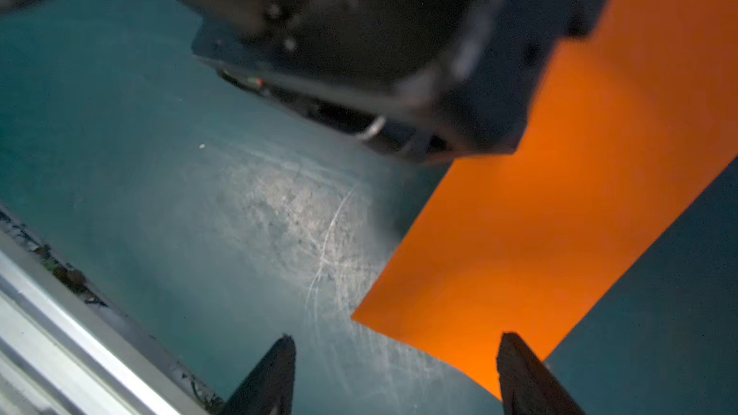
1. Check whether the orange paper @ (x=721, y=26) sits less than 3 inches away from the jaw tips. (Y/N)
N
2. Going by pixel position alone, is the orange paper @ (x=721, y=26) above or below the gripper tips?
above
